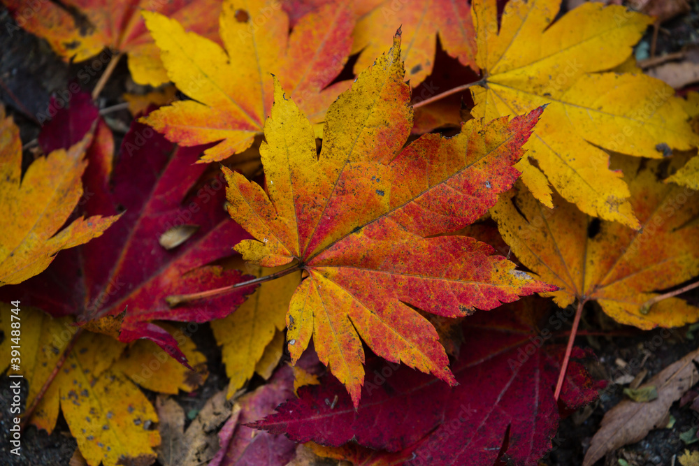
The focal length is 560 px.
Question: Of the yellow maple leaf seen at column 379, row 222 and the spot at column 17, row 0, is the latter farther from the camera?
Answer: Yes.

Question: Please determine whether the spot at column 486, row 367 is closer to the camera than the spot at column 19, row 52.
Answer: Yes.

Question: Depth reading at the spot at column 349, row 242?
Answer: 15.6 centimetres.

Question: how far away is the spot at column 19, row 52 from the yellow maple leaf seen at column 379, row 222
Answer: 16.7 centimetres.

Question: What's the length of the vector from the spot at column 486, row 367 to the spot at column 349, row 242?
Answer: 6.3 centimetres.

